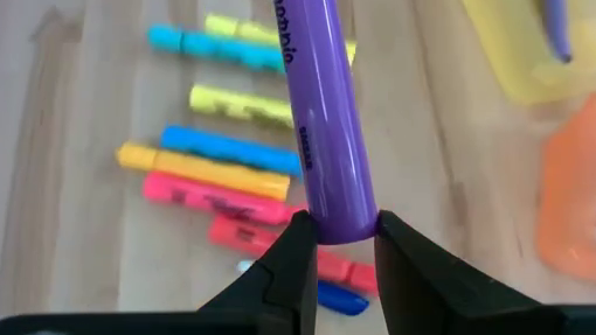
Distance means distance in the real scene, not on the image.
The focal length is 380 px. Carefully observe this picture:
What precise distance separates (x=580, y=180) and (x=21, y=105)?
0.39 meters

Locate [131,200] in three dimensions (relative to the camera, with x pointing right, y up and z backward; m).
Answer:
(-0.115, -0.023, -0.270)

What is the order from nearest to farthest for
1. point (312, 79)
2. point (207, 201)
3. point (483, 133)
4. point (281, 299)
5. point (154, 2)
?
point (281, 299) → point (312, 79) → point (207, 201) → point (483, 133) → point (154, 2)

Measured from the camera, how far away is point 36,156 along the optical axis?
27.8 centimetres

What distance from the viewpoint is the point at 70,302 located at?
0.25 metres

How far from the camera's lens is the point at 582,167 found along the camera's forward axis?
0.773 feet

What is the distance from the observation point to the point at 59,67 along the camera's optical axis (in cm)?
30.1

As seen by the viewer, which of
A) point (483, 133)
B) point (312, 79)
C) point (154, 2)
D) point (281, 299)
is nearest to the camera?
point (281, 299)

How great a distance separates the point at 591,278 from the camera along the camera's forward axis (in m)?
0.24

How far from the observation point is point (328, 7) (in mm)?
105

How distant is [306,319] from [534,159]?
0.939 ft

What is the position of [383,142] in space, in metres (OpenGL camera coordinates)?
(0.066, 0.019, -0.289)

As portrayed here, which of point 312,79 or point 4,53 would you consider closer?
point 312,79

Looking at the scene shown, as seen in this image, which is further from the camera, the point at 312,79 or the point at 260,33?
the point at 260,33

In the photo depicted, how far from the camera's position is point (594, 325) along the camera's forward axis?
3.5cm

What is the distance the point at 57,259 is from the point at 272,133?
0.17 metres

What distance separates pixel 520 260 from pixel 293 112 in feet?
0.78

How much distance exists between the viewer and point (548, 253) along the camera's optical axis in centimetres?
25.6

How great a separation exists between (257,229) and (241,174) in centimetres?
3.9

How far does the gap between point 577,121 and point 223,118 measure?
0.25 m

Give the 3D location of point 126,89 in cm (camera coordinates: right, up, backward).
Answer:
(-13.0, 6.0, -29.7)

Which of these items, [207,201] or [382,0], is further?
[382,0]

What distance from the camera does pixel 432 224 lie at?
27.0 centimetres
